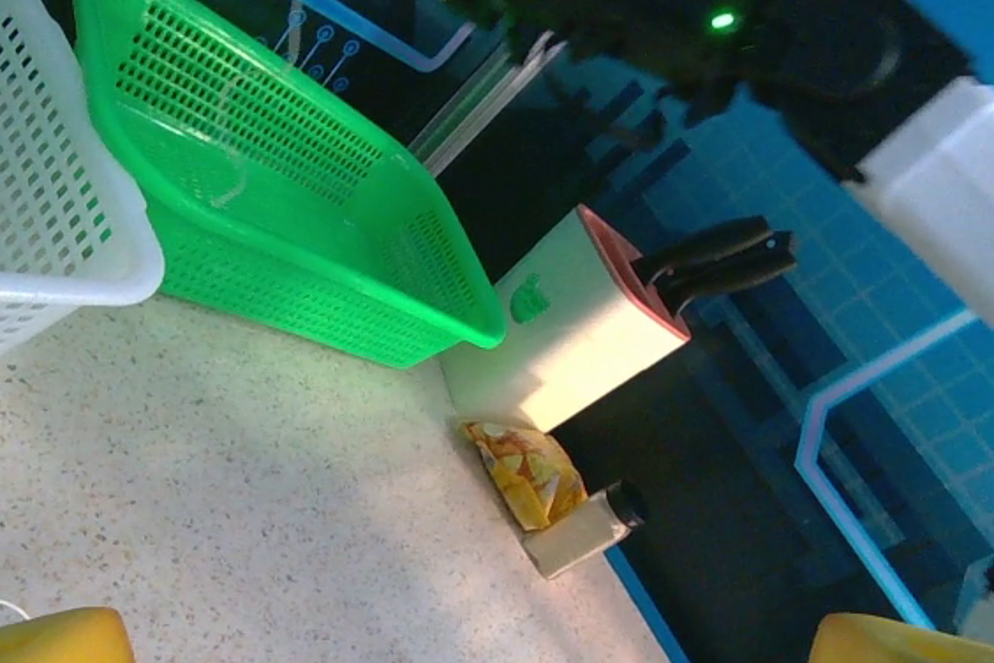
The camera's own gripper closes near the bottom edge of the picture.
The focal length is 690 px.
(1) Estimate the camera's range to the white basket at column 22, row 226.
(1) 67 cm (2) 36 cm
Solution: 2
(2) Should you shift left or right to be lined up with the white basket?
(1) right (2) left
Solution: 2
